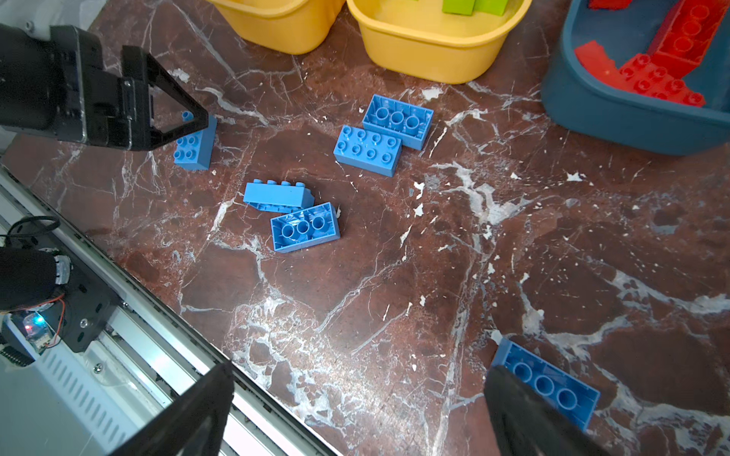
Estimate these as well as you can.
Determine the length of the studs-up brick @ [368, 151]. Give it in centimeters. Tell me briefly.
Estimated 6.5 centimetres.
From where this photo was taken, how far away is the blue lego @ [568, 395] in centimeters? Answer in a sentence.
The camera is 19.2 centimetres from the blue lego @ [568, 395].
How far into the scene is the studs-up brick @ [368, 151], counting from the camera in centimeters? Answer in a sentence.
It's about 25.5 centimetres away.
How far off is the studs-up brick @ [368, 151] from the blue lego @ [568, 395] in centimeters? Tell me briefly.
Approximately 24.7 centimetres.
